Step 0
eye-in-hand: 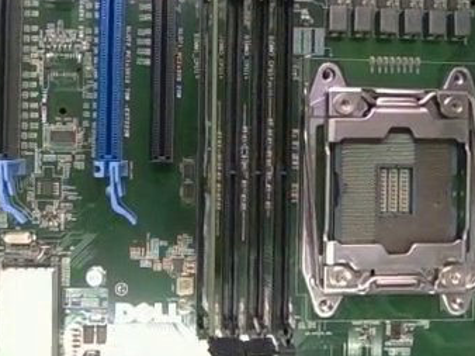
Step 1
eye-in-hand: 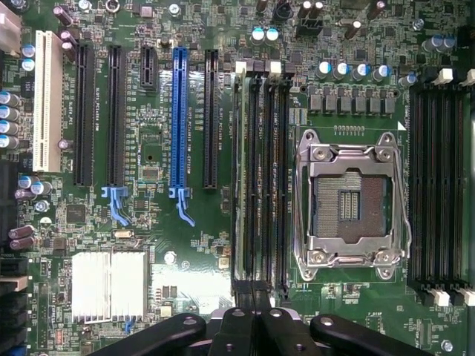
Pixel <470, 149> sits 0.209 meters from the camera.
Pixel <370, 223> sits 0.201 meters from the camera.
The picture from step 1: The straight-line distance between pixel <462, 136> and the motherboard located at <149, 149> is 0.219 meters.
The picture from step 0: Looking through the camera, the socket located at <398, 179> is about 0.231 meters away.
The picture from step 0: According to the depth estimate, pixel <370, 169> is 0.229 meters from the camera.
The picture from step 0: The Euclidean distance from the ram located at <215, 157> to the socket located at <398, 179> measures 0.076 meters.
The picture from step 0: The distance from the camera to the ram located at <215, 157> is 0.223 meters.
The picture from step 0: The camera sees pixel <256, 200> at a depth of 0.226 meters.
